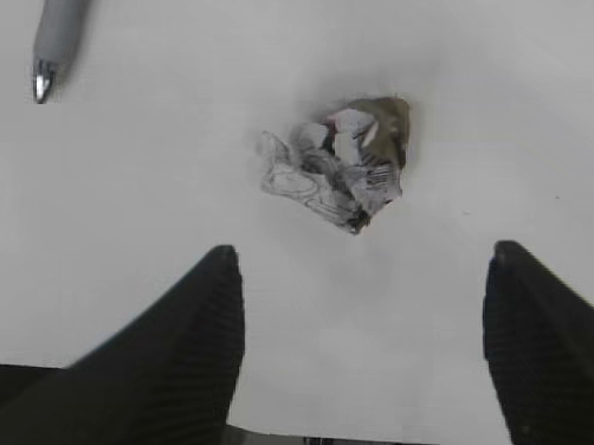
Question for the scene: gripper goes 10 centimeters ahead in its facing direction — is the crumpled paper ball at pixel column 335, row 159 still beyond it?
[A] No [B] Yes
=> [A] No
